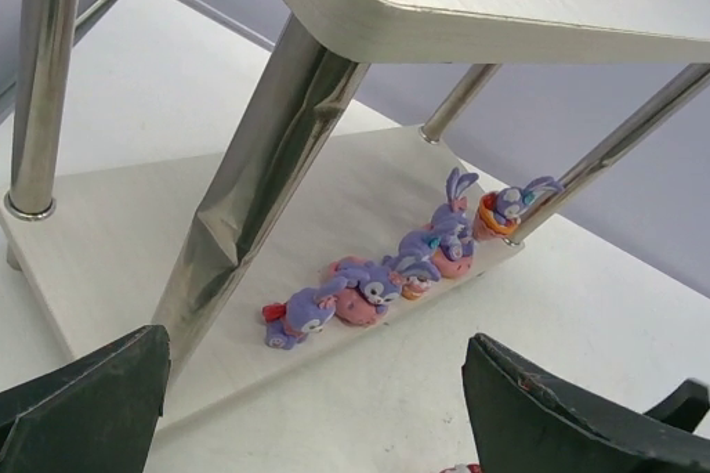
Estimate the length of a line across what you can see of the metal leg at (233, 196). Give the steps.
Physical size ~ 2.6 cm
Opposite edges: (210, 185), (276, 218)
Size in the image = sqrt((276 - 210)**2 + (218 - 185)**2) = 74 px
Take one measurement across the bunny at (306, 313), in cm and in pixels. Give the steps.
Physical size ~ 2.9 cm
Opposite edges: (297, 293), (315, 331)
Size in the image = sqrt((315 - 297)**2 + (331 - 293)**2) = 42 px
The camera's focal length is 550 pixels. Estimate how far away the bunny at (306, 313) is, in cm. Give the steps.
Depth = focal length * physical size / size in the image = 550 * 2.9 / 42 = 38.0 cm
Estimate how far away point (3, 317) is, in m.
0.380
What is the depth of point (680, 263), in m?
0.926
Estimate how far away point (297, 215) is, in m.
0.482
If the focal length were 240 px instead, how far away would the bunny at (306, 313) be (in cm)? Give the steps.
Depth = focal length * physical size / size in the image = 240 * 2.9 / 42 = 16.6 cm
